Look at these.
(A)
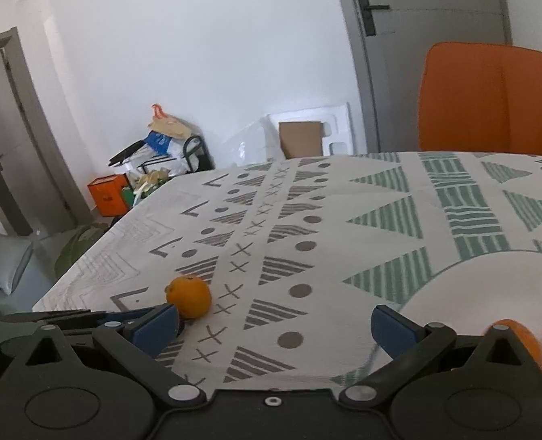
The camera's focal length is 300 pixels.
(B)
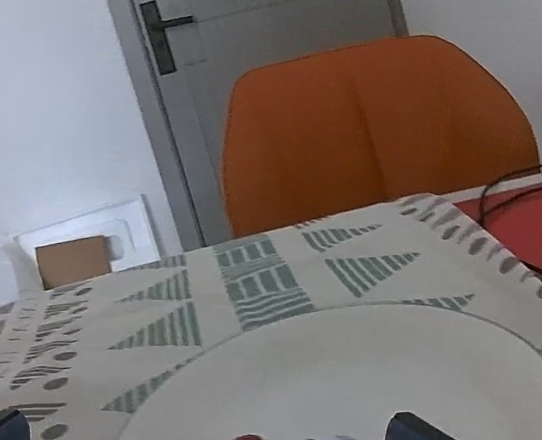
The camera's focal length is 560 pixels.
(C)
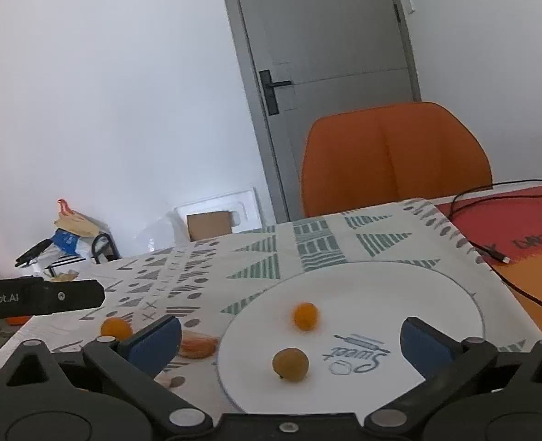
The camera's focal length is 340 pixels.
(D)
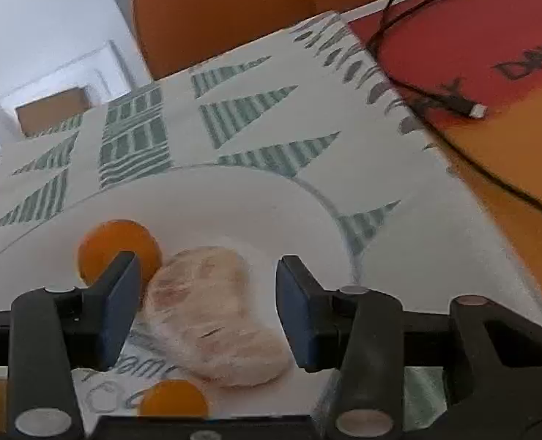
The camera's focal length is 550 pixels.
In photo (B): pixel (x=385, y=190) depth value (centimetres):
84.4
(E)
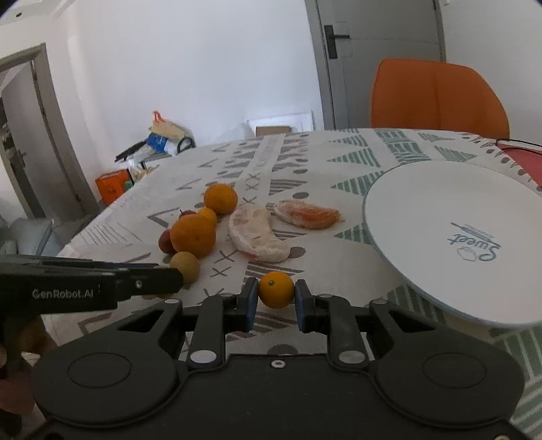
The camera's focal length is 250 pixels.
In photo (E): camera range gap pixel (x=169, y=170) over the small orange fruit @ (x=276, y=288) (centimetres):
35.0
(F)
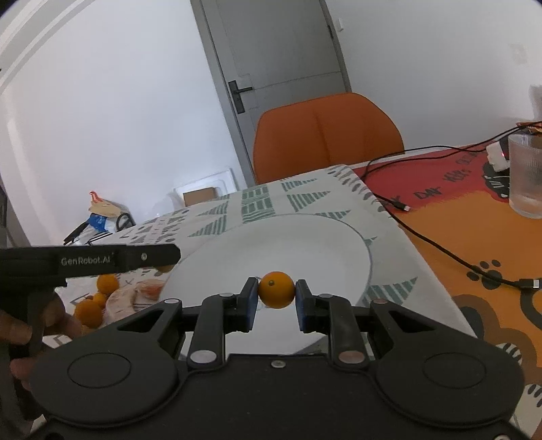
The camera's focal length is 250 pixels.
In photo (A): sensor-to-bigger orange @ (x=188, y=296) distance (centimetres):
23.6
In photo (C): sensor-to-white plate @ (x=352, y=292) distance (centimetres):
32.5
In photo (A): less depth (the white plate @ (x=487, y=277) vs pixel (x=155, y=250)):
white plate @ (x=487, y=277)
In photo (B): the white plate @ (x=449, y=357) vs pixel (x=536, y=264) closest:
white plate @ (x=449, y=357)
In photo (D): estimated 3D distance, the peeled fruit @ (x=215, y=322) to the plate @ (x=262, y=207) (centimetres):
5.8
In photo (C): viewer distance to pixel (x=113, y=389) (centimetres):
6.6
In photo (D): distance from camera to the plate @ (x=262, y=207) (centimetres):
24.2
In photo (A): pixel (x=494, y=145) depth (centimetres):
51.7
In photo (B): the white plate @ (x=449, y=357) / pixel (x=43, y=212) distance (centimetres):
169.5
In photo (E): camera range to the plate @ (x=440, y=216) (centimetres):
20.8
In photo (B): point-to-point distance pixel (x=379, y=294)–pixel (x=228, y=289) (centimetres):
13.2
